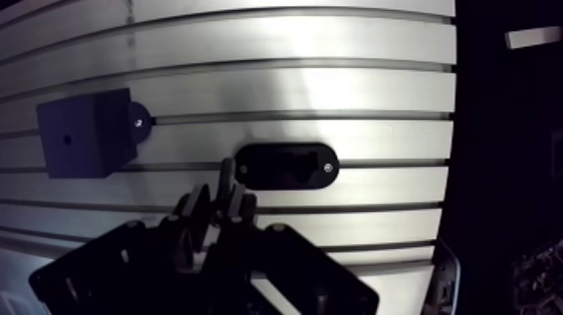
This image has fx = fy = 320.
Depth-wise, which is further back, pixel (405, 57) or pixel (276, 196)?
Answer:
pixel (276, 196)
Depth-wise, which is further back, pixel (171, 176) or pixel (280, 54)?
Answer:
pixel (171, 176)
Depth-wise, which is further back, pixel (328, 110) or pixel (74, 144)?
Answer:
pixel (328, 110)
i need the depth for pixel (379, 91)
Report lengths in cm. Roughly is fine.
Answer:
29 centimeters
